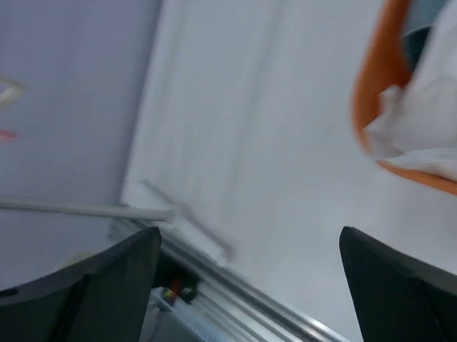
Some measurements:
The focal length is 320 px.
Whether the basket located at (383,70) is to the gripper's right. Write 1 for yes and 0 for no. 1
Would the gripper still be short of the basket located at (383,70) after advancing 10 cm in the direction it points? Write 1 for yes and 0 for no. 1
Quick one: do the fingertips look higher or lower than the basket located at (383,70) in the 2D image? lower
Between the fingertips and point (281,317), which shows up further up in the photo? the fingertips
